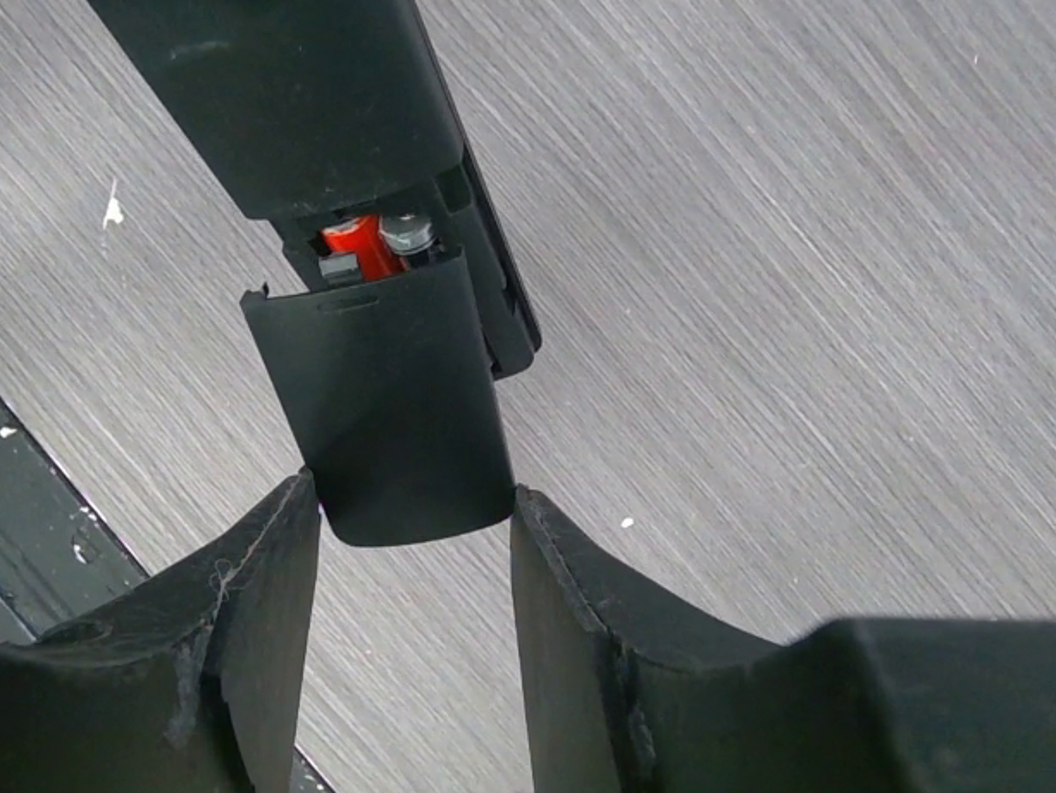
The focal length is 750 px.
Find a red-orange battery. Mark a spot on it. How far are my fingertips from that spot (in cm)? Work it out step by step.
Where the fingertips would meet: pixel (414, 500), depth ≈ 14.9 cm
Red-orange battery: pixel (352, 237), depth ≈ 12.8 cm
Ahead = object depth - fingertip depth = 12.8 - 14.9 = -2.1 cm
Right of the fingertips ≈ -1.0 cm
Down from the fingertips ≈ -4.8 cm
Straight-line distance = sqrt(ahead^2 + right^2 + down^2) = sqrt((-2.1)^2 + (-1.0)^2 + (-4.8)^2) = 5.3 cm
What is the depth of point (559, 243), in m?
0.336
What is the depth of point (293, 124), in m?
0.106
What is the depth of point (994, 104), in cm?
32.4
